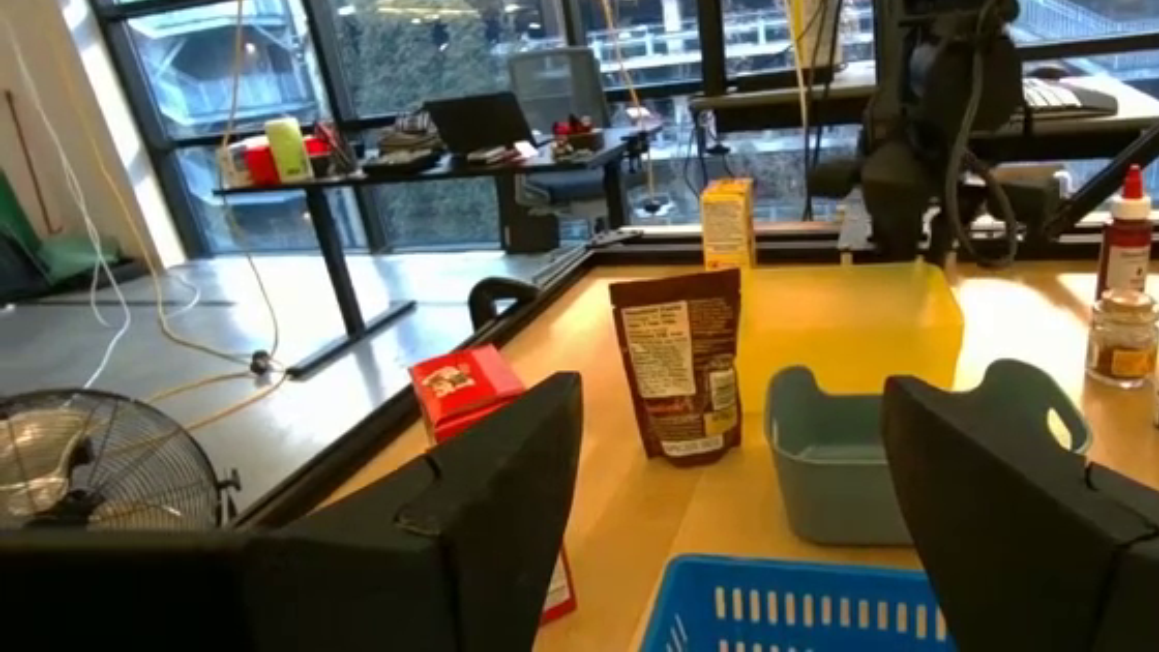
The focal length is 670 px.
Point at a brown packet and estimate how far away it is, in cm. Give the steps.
Pixel: (677, 311)
Opposite edges: (627, 377), (732, 364)
Size in pixels = sqrt((732 - 627)^2 + (377 - 364)^2) = 106 px
True size: about 6.6 cm
Depth = focal length * true size / size in pixels = 670 * 6.6 / 106 = 41.7 cm
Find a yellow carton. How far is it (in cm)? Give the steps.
Pixel: (729, 195)
Opposite edges: (702, 225), (751, 223)
Size in pixels = sqrt((751 - 702)^2 + (225 - 223)^2) = 49 px
True size: about 4.4 cm
Depth = focal length * true size / size in pixels = 670 * 4.4 / 49 = 60.2 cm
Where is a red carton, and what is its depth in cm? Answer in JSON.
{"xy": [466, 381], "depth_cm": 30.1}
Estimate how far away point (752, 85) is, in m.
1.233
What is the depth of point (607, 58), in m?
3.376
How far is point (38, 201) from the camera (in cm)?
366.4
